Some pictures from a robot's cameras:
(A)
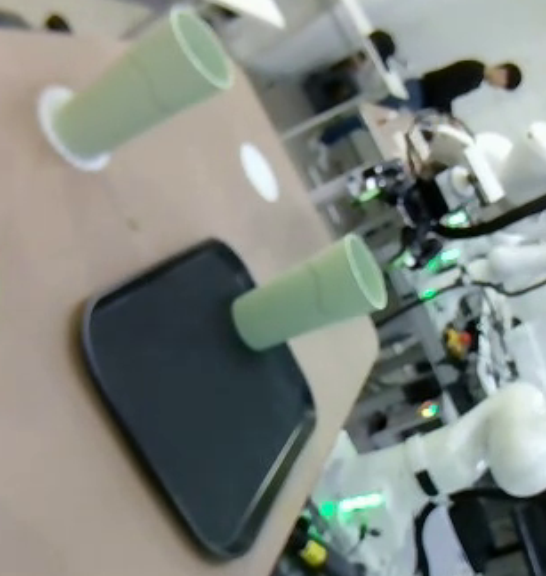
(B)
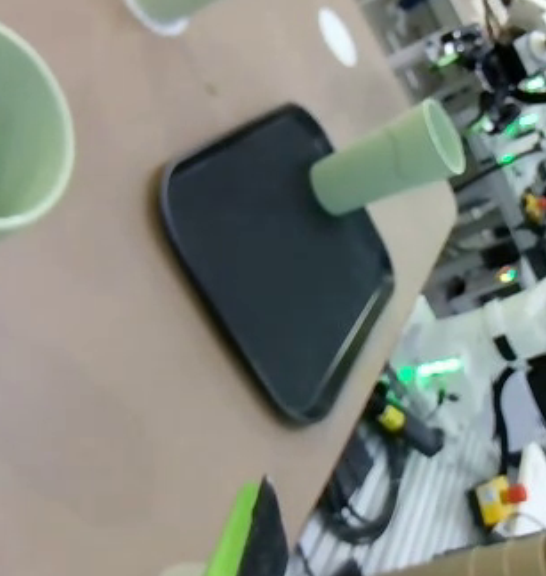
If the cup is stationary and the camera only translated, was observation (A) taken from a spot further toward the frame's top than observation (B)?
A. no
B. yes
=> B.
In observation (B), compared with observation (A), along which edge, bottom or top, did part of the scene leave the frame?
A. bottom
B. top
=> B.
